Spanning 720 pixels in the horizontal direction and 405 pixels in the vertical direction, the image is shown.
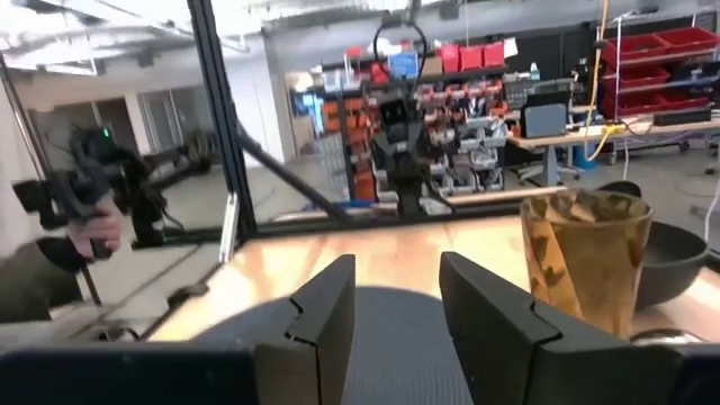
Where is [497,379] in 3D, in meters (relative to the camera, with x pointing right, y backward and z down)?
(0.027, -0.071, 0.034)

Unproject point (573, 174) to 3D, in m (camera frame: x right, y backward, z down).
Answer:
(2.117, -3.605, -0.303)

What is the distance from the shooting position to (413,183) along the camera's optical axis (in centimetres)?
75.4

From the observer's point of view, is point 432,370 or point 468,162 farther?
point 468,162

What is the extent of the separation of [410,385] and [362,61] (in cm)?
363.9

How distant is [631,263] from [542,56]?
5.027 m

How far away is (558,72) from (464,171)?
3.068m

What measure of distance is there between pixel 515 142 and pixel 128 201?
6.921 feet

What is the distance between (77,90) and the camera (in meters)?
4.091

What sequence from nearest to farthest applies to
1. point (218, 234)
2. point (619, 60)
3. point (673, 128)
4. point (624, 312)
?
point (624, 312) < point (218, 234) < point (673, 128) < point (619, 60)

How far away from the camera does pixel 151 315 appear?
52.6 cm

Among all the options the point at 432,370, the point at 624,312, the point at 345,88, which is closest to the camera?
the point at 624,312

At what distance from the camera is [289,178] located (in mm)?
760

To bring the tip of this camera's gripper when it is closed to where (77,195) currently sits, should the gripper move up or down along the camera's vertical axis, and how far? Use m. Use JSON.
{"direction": "up", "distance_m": 0.034}

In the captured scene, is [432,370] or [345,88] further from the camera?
[345,88]

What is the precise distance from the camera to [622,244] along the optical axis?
0.803 feet

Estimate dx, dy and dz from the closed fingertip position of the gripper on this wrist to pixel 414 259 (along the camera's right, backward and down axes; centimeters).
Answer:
(7.7, -48.5, 6.9)

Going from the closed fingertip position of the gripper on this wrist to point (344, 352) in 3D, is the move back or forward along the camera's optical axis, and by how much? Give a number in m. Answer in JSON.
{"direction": "back", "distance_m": 0.027}

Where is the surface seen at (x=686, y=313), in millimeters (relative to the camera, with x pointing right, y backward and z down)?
(339, -375, 112)

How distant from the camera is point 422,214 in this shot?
0.755 metres

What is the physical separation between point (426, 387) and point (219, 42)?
71.7cm

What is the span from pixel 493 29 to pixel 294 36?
2501 mm

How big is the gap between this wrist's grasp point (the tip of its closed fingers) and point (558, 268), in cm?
21.2

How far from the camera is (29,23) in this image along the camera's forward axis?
153.11 inches

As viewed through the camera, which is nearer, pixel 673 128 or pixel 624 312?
pixel 624 312

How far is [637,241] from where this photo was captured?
247mm

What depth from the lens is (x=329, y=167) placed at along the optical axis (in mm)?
2997
